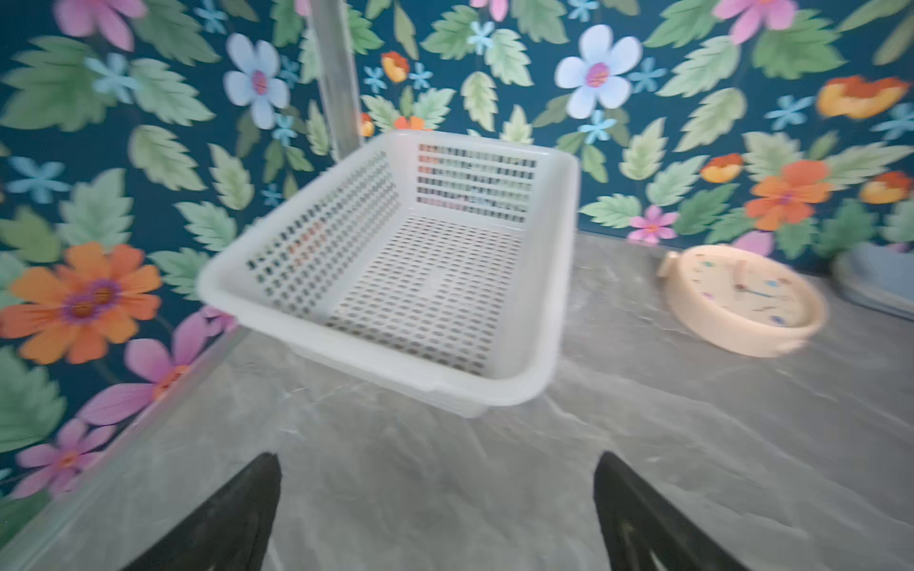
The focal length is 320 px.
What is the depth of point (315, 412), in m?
0.28
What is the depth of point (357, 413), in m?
0.28
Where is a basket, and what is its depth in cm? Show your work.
Location: (558, 276)
Endpoints: (237, 239), (567, 292)
Size in pixels = √((567 − 237)² + (292 − 239)²) = 334 px
Actual size ≈ 26.6 cm
Distance from the camera = focal length × actual size / size in pixels = 320 × 26.6 / 334 = 25.5 cm
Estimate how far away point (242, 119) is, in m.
0.37
